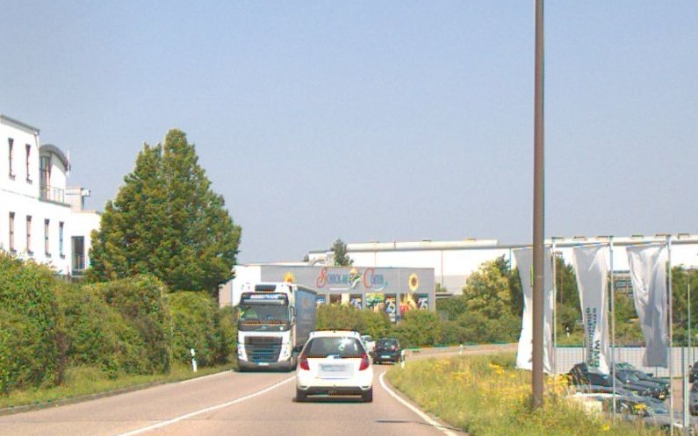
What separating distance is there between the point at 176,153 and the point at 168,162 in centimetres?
88

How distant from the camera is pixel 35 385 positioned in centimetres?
3402

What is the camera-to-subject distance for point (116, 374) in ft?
140

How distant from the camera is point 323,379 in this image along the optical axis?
31245 millimetres

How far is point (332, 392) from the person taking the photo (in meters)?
31.3

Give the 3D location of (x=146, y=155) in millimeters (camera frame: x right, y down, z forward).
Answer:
(-9818, -2884, 68554)

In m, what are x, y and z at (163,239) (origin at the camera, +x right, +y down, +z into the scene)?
(-8.76, 0.96, 66.79)

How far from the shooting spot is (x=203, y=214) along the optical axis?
70.9 meters

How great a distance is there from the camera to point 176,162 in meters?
67.8

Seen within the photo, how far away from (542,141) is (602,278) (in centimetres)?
2334

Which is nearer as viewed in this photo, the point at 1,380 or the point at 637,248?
the point at 1,380

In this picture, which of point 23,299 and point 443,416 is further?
point 23,299

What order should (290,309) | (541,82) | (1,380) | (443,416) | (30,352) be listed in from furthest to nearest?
(290,309), (30,352), (1,380), (443,416), (541,82)

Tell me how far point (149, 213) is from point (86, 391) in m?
31.7

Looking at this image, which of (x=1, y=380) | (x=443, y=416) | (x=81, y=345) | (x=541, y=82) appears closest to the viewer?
(x=541, y=82)

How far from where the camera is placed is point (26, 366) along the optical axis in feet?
109

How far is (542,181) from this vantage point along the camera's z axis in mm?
19083

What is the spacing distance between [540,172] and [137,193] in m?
50.4

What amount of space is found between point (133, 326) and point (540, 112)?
3065 centimetres

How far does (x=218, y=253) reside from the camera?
68317mm

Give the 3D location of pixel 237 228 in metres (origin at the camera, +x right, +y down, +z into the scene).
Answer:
(-5.40, 0.50, 68.53)

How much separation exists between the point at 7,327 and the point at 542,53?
1793 cm
